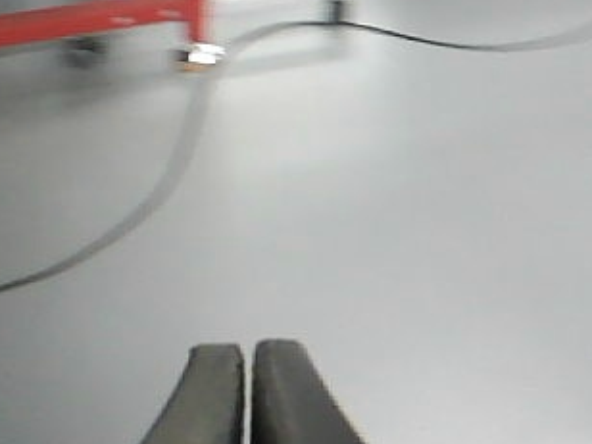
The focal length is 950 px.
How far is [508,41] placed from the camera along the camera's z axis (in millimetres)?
1824

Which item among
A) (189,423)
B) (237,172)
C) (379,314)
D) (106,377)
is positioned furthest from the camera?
(237,172)

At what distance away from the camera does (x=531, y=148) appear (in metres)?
1.616

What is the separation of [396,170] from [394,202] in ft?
0.247

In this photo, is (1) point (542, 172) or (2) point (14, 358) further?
(1) point (542, 172)

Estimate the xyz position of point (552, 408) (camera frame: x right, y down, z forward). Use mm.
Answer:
(332, 242, 1277)

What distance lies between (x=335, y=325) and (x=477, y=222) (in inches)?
12.14

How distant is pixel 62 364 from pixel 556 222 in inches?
30.60

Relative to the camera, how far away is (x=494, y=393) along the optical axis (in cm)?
128.8

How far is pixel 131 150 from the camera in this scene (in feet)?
5.132

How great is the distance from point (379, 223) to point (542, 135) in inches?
14.34

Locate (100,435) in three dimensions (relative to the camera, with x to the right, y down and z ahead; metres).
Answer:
(-0.248, 0.271, 1.212)

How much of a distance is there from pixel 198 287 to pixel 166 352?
0.396ft

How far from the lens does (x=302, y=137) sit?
1.612m

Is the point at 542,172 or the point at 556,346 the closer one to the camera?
the point at 556,346

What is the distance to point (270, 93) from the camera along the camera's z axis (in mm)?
1686

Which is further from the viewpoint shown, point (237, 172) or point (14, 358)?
point (237, 172)

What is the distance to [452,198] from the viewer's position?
5.011 ft

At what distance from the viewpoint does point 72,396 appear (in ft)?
4.085

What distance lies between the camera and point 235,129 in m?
1.614

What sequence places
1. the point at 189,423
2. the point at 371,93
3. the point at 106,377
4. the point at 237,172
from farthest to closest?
the point at 371,93 > the point at 237,172 > the point at 106,377 > the point at 189,423

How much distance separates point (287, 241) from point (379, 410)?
1.023 feet

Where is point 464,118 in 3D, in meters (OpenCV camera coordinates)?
(0.291, -0.181, 1.662)
